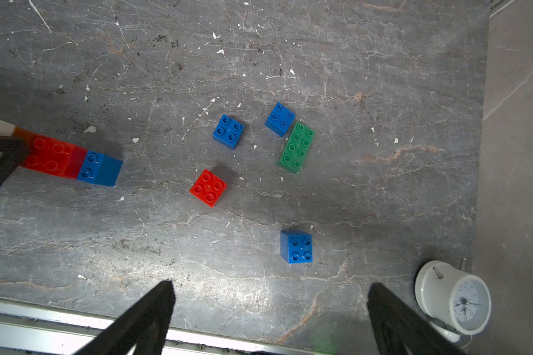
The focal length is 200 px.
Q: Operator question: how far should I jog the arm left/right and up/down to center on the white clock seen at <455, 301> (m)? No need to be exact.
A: right 0.25, down 0.18
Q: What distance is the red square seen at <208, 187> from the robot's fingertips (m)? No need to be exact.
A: 0.17
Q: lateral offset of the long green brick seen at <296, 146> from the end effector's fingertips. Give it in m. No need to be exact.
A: right 0.03
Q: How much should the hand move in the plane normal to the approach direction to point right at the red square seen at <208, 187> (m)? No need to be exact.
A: left 0.08, down 0.03
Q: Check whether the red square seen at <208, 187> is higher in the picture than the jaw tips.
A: yes
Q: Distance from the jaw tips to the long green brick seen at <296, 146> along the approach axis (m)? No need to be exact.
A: 0.21
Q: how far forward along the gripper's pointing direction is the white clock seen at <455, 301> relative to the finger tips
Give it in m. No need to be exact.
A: 0.11
